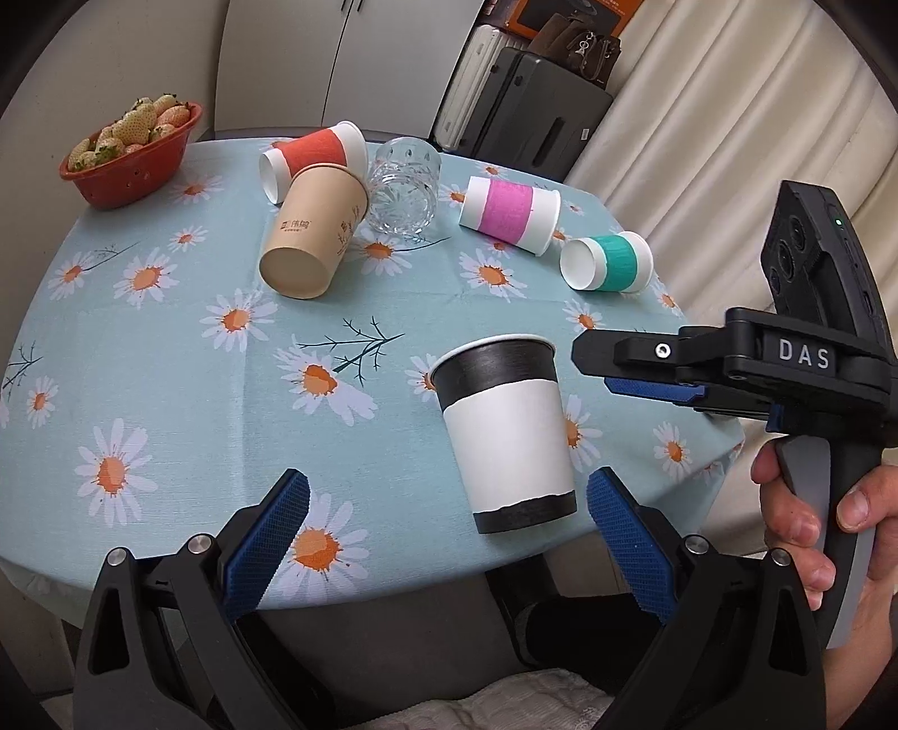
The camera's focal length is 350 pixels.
Prompt: Let's figure out how wide the cup @ [497, 386] is.
Response: 60 mm

Prompt: For this image, determine the depth of the cup @ [497, 386].
Response: 163 mm

